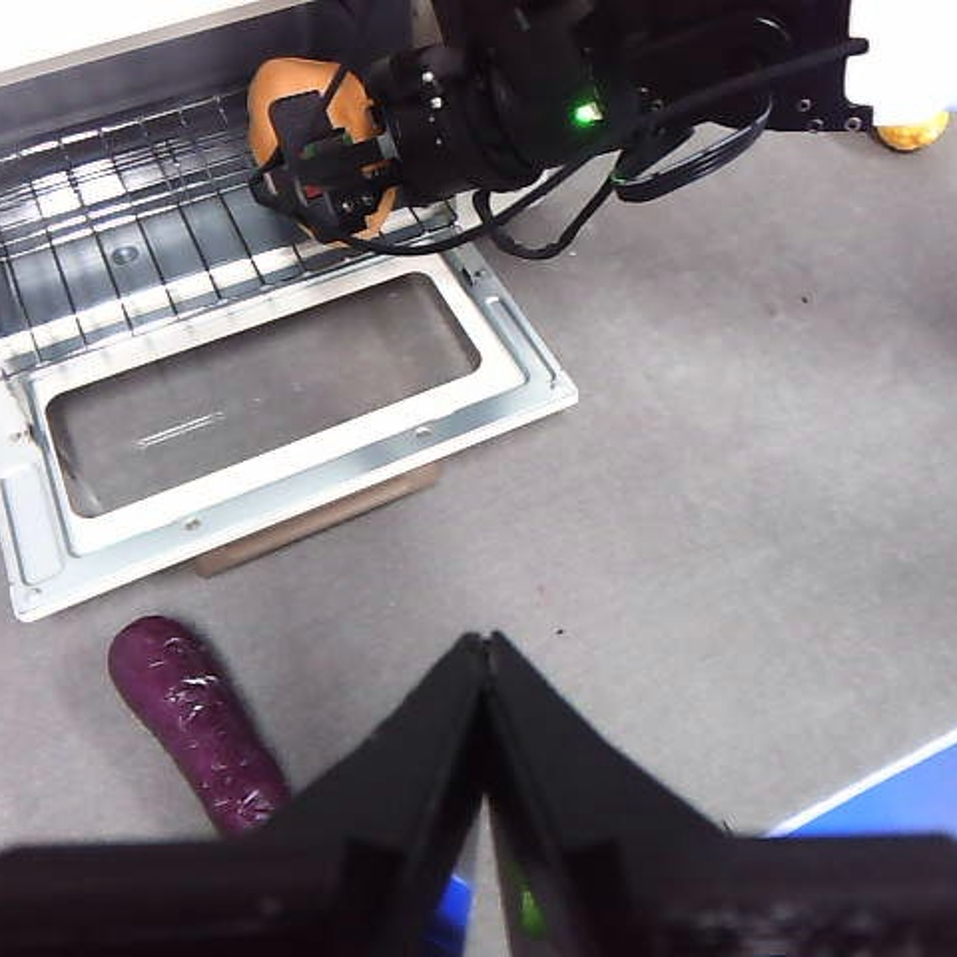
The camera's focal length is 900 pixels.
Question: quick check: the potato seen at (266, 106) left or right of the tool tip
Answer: Left.

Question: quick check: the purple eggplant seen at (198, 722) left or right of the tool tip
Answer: Left.

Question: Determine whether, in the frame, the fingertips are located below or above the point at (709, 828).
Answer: The fingertips appear above the point at (709, 828) in the frame.

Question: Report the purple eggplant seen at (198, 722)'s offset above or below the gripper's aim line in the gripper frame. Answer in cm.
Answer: It's 17 cm down in the gripper's frame.

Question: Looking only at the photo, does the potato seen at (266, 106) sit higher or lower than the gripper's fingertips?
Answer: In the photo, the potato seen at (266, 106) appears higher than the gripper's fingertips.

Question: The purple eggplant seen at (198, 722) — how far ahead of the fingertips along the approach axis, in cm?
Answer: The purple eggplant seen at (198, 722): 23 cm.

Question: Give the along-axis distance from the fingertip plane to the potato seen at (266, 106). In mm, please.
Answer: It's 376 mm.

